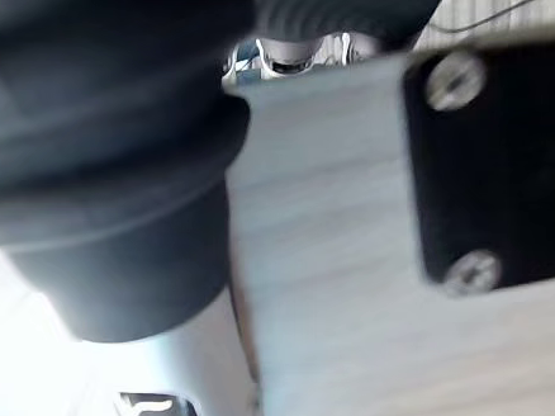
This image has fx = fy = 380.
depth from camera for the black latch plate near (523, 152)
7.6 centimetres
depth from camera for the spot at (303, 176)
7.4 centimetres
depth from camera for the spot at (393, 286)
8.0 centimetres
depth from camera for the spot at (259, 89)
7.0 centimetres
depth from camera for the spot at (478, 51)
7.3 centimetres
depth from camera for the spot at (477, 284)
8.2 centimetres
